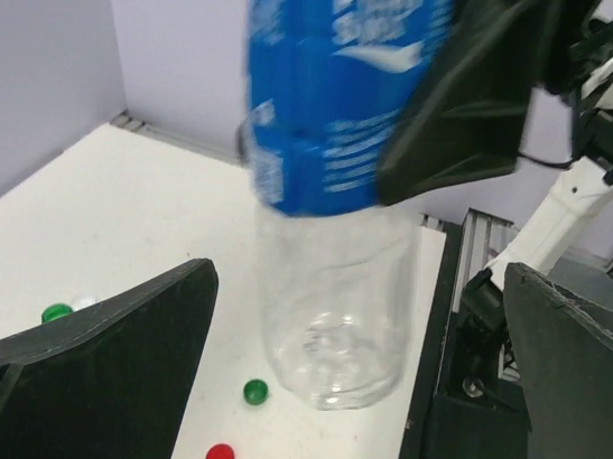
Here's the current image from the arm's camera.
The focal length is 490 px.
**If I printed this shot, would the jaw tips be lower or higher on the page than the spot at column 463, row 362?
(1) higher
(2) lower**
(1)

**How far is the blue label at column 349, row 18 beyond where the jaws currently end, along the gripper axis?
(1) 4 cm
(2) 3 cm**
(2)

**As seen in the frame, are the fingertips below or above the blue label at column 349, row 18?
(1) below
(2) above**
(1)

